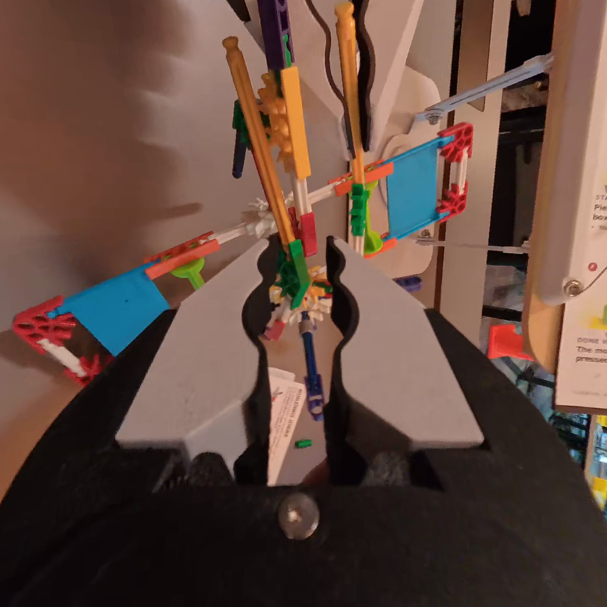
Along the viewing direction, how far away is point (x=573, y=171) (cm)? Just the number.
22.3
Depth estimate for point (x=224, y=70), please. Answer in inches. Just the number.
8.8
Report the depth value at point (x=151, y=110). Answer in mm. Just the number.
199
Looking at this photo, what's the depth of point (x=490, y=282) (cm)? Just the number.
300.8
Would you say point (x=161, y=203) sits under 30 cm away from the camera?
Yep.
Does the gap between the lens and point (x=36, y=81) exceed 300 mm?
Nope.
